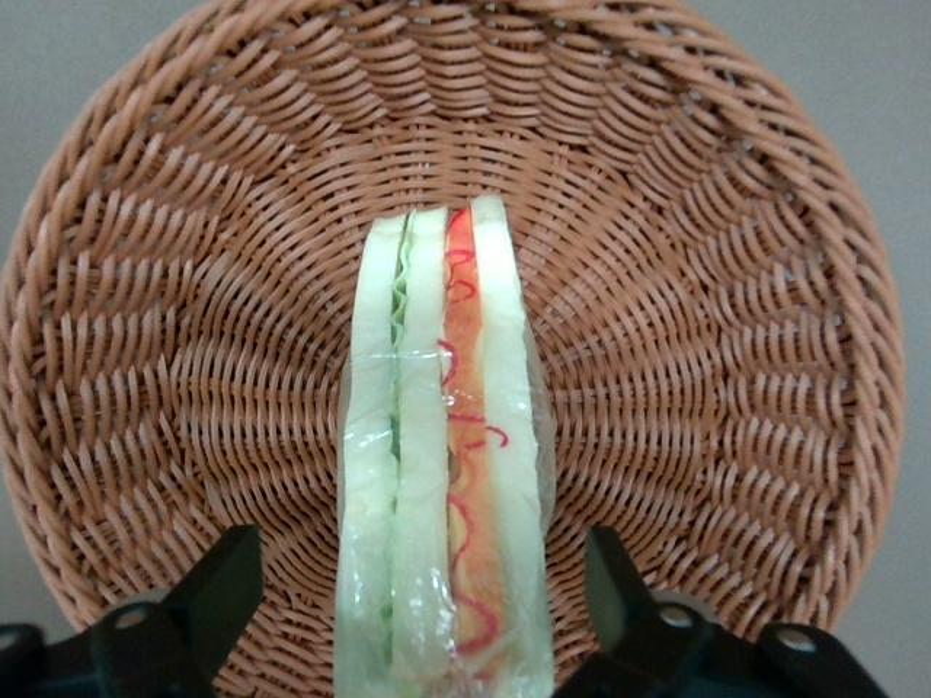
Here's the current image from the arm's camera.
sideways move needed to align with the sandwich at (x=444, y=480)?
Right: 0.6cm
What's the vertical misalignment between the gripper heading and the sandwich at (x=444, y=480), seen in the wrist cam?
Up: 2.7cm
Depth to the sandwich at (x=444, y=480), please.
13.5cm
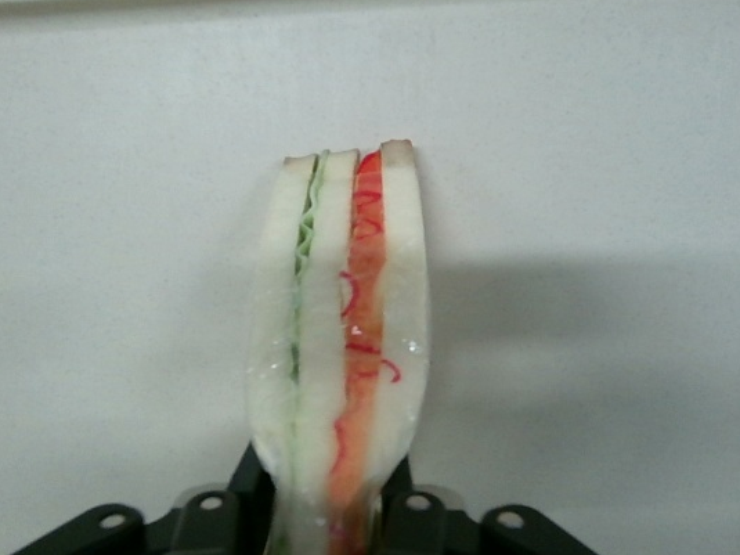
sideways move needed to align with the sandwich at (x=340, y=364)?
Right: 0.4cm
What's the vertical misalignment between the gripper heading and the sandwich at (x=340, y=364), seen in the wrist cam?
Up: 3.8cm
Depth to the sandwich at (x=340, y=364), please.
13.2cm
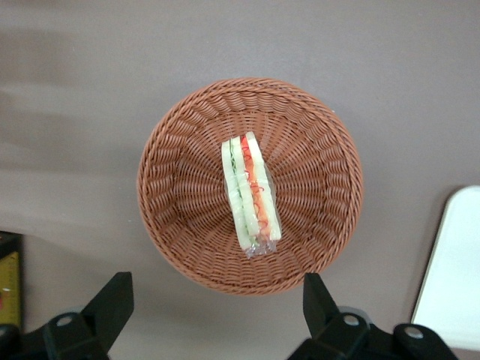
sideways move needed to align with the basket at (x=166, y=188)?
Left: 9.5cm
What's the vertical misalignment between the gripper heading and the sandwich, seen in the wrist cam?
Up: 1.1cm
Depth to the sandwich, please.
33.7cm
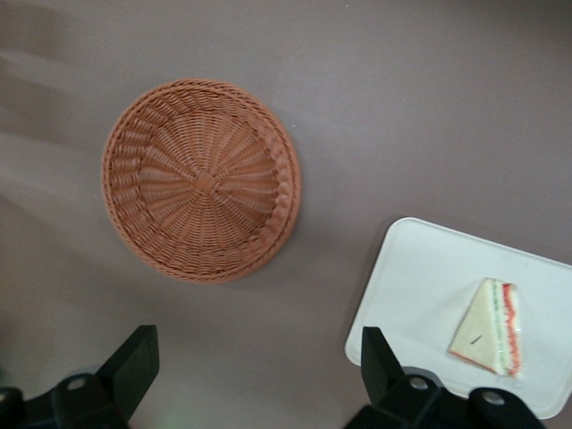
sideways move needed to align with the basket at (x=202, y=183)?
Left: 12.0cm
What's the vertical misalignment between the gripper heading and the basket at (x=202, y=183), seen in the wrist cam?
Up: 4.4cm
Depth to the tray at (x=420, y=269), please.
55.3cm
